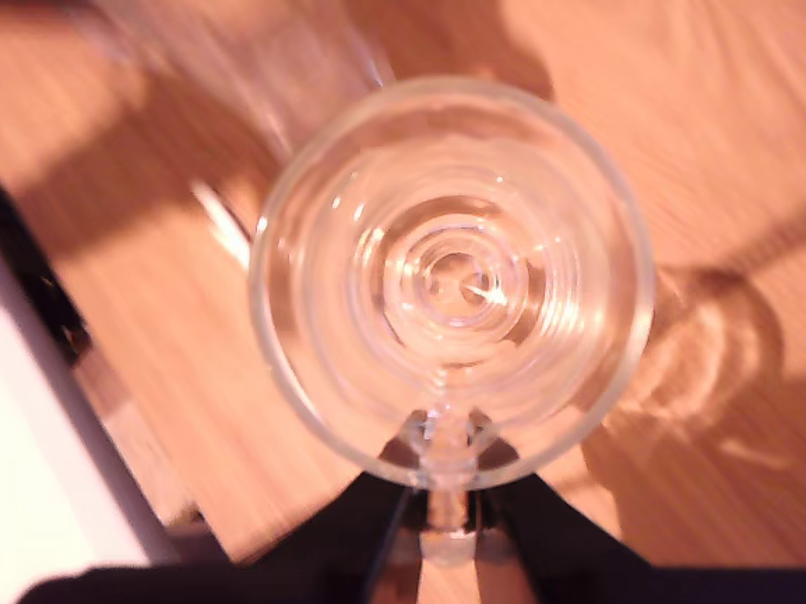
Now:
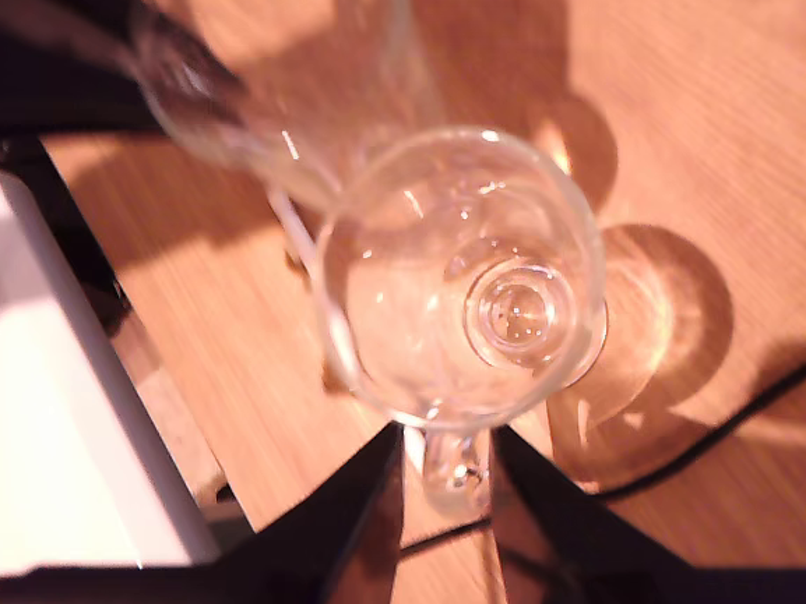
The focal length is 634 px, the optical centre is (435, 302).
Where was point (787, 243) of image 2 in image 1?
[651, 209]
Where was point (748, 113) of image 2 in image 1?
[614, 102]
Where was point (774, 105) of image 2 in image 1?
[635, 94]
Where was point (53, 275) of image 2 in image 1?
out of view
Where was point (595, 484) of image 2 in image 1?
hidden
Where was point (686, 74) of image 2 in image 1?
[562, 72]
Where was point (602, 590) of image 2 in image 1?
on the gripper
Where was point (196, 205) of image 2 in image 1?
[132, 204]
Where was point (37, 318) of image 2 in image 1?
out of view
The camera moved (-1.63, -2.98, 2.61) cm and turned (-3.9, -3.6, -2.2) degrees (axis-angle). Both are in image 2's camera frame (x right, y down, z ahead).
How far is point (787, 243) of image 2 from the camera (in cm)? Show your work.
Same point in image 1: (651, 209)
Lens distortion: small
Without the rotation = (651, 209) rotated by (3.9, 3.6, 2.2) degrees = (704, 171)
Shift in x = 704 − 787 = -83 px
Pixels from centre = 704 − 435 = 269 px
Depth = (focal length × move right − pixels from centre × move ahead) ÷ shift = (634 × (-1.63) − 269 × 2.61) ÷ (-83) = (-1033.42 − 702.09) ÷ (-83) = -1735.51 ÷ (-83) = 20.9 cm
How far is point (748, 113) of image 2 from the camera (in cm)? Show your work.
Same point in image 1: (614, 102)
Lens distortion: small
Without the rotation = (614, 102) rotated by (3.9, 3.6, 2.2) degrees = (672, 57)
Shift in x = 672 − 748 = -76 px
Pixels from centre = 672 − 435 = 237 px
Depth = (focal length × move right − pixels from centre × move ahead) ÷ shift = (634 × (-1.63) − 237 × 2.61) ÷ (-76) = (-1033.42 − 618.57) ÷ (-76) = -1651.99 ÷ (-76) = 21.7 cm
